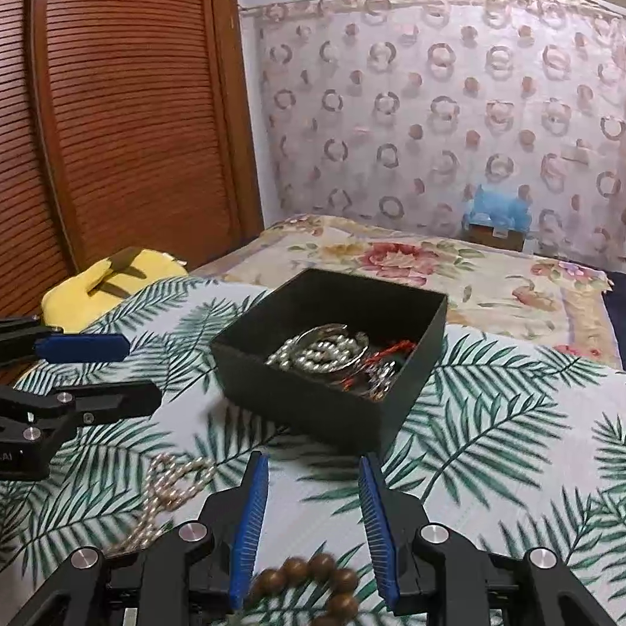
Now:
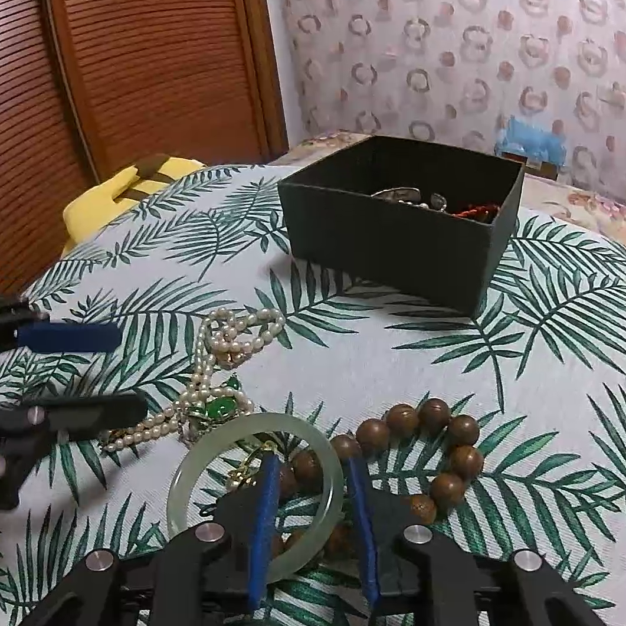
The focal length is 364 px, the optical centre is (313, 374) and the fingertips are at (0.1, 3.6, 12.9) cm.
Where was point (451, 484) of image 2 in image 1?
[327, 624]
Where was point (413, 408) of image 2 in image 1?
[305, 560]
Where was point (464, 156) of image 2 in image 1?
[389, 290]
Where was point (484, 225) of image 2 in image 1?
[375, 397]
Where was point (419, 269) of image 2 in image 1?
[326, 428]
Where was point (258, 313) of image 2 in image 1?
[194, 461]
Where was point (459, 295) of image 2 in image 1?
[364, 446]
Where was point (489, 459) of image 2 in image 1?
[367, 601]
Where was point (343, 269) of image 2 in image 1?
[268, 418]
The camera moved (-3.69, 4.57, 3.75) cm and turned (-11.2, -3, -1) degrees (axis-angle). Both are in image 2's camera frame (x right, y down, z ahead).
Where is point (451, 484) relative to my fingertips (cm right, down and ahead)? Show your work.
Match in image 1: (327, 624)
Lens distortion: too large to triangulate
Estimated depth ≈ 11.9 cm
Right of the camera ≈ 4.9 cm
Down from the camera ≈ 3.9 cm
From the fingertips = (right, down, depth) − fingertips = (4.9, 3.9, 11.9) − (0.1, 3.6, 12.9) = (4.8, 0.3, -1.0) cm
Would the fingertips close on that exact spot? maybe
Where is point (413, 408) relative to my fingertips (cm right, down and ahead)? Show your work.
Match in image 1: (305, 560)
Lens distortion: large, but it mostly cancels out here
Without the rotation = (305, 560) rotated by (11.2, 3, 1) degrees = (322, 477)
Shift in x = 322 − 413 = -91 px
Pixels from centre = 322 − 313 = 9 px
Depth = (focal length × move right − pixels from centre × move ahead) / shift = (364 × (-3.69) − 9 × 3.75) / (-91) = (-1343.16 − 33.75) / (-91) = -1376.91 / (-91) = 15.1 cm
Right of the camera ≈ 4.3 cm
Down from the camera ≈ 1.4 cm
From the fingertips = (right, down, depth) − fingertips = (4.3, 1.4, 15.1) − (0.1, 3.6, 12.9) = (4.2, -2.2, 2.2) cm
Would the fingertips close on that exact spot? no
